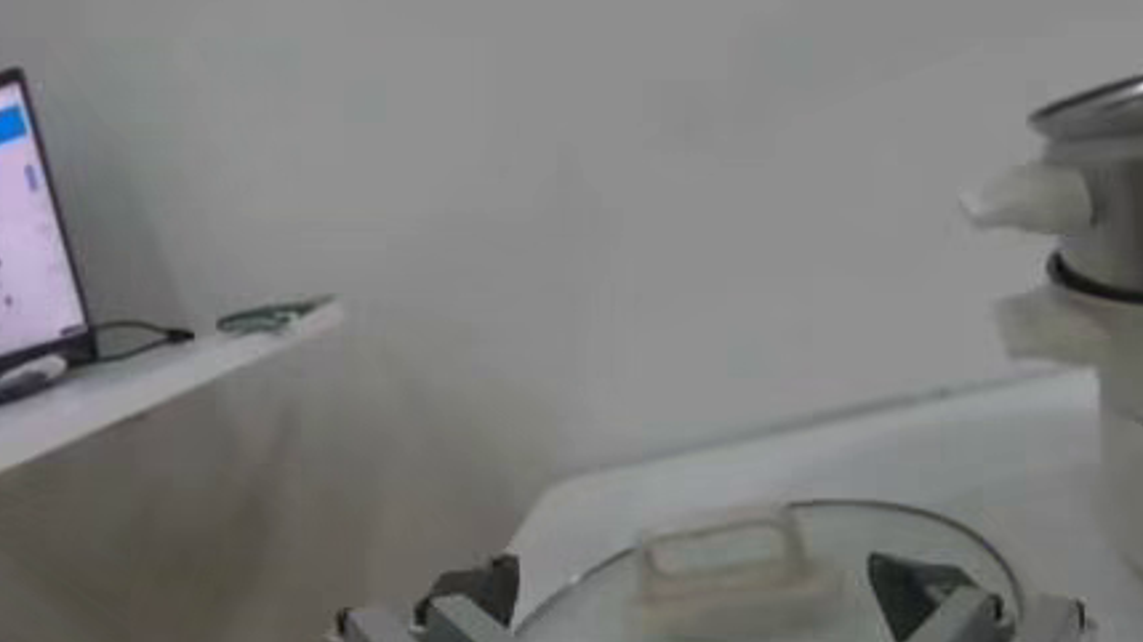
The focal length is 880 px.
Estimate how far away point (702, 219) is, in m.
0.713
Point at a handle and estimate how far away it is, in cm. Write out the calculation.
Pixel: (1035, 198)
Edges: (974, 191), (1091, 204)
Apparent size = √((1091 − 974)² + (204 − 191)²) = 118 px
True size ≈ 4.8 cm
Depth = focal length × true size ÷ apparent size = 880 × 4.8 ÷ 118 = 35.8 cm
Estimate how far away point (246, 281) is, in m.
0.799
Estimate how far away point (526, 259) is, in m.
0.748
